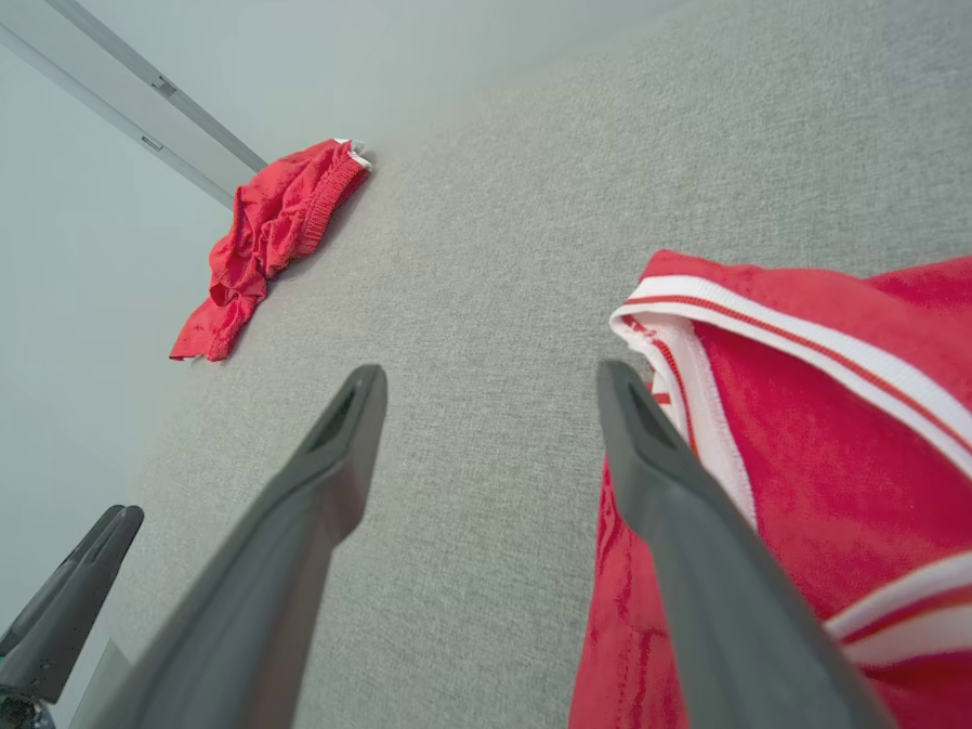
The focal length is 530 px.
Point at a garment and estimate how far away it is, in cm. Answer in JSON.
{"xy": [305, 183], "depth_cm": 44.7}
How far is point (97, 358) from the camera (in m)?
0.999
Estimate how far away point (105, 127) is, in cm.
96.8
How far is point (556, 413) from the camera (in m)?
0.217
